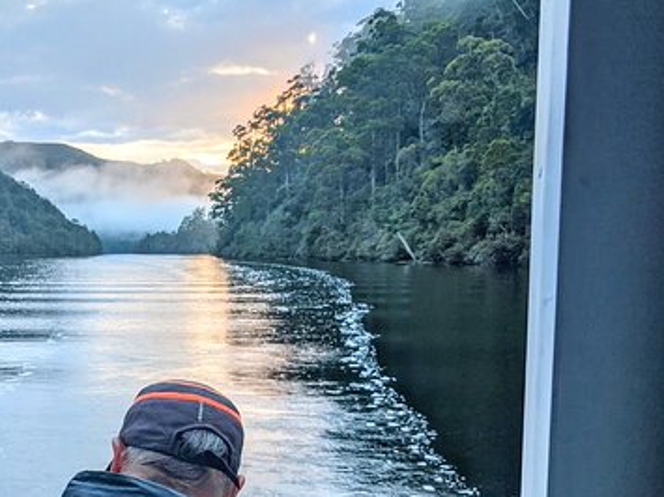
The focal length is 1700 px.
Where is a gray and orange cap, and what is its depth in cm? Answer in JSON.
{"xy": [184, 417], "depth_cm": 265.7}
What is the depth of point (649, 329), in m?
2.283
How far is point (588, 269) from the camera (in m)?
2.284
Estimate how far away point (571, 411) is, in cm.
230.2
